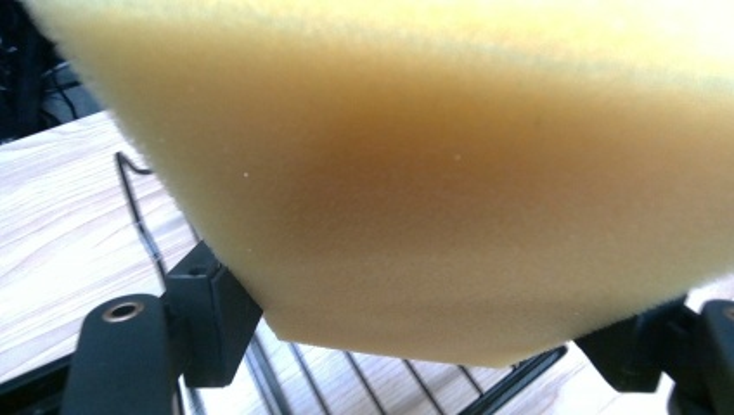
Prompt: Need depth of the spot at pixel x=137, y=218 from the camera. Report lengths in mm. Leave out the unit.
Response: 235

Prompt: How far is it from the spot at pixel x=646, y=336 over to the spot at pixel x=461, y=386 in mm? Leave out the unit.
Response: 124

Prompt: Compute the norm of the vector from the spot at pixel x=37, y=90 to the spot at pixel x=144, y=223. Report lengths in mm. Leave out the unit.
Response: 1618

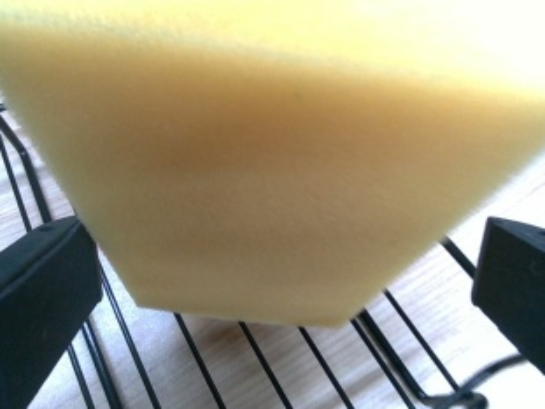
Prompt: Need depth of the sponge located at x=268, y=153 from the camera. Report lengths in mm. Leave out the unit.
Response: 51

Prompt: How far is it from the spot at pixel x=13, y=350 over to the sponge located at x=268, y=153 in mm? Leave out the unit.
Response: 50

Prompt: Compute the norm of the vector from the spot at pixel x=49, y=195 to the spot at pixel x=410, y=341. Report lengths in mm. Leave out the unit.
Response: 181

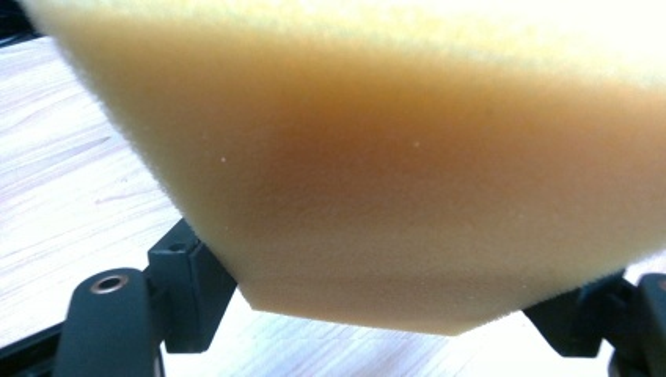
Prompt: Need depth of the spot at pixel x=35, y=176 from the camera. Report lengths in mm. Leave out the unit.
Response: 241

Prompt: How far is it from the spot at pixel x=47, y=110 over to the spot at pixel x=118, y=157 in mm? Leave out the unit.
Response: 90

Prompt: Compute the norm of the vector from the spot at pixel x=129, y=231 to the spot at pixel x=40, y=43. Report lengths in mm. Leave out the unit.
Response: 260

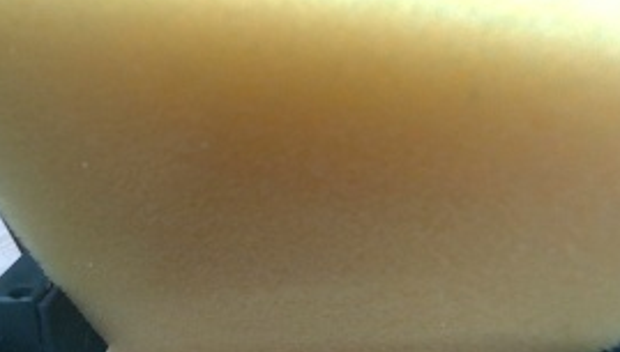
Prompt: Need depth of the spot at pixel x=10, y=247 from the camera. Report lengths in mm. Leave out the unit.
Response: 254

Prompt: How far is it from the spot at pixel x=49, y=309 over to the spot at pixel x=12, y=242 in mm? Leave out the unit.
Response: 230

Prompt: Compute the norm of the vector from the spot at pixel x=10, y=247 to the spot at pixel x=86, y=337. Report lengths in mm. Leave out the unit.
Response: 220

